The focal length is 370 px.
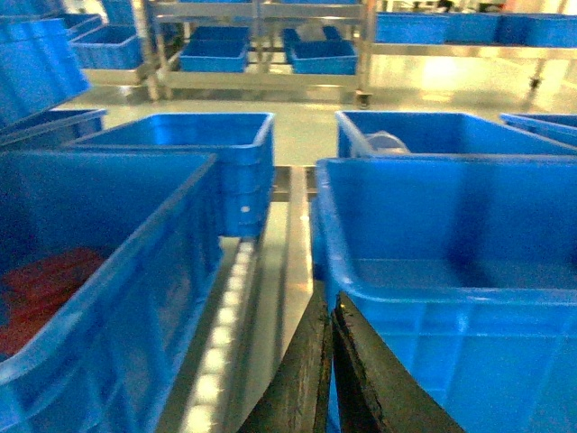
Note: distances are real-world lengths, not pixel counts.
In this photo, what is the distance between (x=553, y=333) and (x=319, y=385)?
8.67 inches

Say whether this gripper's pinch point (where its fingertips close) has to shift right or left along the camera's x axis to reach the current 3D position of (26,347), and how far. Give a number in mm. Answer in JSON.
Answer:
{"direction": "left", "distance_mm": 143}

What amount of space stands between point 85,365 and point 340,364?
0.20 metres

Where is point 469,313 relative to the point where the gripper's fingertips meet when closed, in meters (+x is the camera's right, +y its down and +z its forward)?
(0.094, 0.031, 0.120)

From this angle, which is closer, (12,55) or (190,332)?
(190,332)

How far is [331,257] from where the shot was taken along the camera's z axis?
0.840ft

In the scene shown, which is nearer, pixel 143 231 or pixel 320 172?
pixel 143 231

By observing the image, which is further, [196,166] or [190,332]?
[196,166]

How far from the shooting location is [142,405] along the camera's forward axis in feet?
0.99

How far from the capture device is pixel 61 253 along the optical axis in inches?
21.67

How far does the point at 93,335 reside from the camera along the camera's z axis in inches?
8.80

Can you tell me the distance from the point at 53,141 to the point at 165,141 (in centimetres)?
26.3

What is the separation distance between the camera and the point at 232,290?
1.749 feet

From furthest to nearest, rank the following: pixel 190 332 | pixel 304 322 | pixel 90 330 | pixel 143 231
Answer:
pixel 190 332, pixel 143 231, pixel 90 330, pixel 304 322

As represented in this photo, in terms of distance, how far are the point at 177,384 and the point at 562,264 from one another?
58.1 centimetres

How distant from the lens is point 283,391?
0.07m

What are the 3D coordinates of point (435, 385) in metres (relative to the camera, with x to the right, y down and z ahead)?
(0.092, 0.110, 0.248)

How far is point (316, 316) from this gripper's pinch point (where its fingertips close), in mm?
15

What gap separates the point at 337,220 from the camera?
0.32 metres

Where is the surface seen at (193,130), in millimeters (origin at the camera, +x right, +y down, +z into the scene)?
(-279, -248, 962)

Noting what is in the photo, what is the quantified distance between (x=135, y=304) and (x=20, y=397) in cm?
11.7

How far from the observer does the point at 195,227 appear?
45.2 cm

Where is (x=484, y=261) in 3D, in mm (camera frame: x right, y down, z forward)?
(293, 59, 579)

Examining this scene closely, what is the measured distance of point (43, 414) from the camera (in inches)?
7.35

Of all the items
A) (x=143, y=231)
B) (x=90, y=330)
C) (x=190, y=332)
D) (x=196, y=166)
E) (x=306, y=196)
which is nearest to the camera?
(x=90, y=330)

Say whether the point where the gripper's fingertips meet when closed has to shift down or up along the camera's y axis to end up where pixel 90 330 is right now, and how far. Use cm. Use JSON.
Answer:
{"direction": "down", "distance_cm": 4.2}

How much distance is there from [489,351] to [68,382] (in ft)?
0.83
